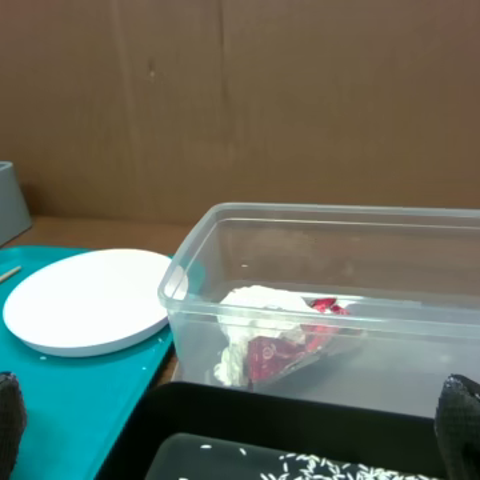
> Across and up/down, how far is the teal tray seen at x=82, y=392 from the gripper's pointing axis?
12.1 centimeters left, 19.0 centimeters down
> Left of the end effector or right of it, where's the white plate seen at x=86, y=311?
left
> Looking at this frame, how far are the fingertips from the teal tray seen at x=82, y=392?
29.8 centimeters
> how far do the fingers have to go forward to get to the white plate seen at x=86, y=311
30.3 centimeters
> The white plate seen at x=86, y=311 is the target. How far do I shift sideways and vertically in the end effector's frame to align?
14.9 centimeters left, 18.4 centimeters down
